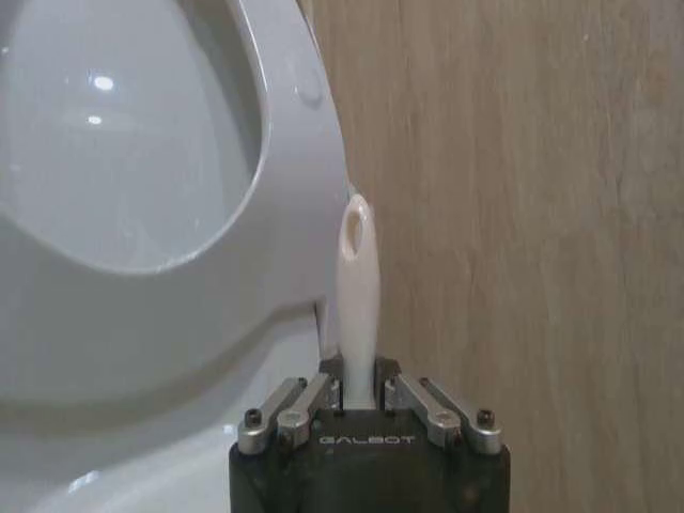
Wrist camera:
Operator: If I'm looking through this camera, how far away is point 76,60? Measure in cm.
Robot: 28.6
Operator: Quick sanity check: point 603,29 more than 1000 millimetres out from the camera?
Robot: no
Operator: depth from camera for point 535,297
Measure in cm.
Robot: 52.7
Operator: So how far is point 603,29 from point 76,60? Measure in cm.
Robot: 60.4
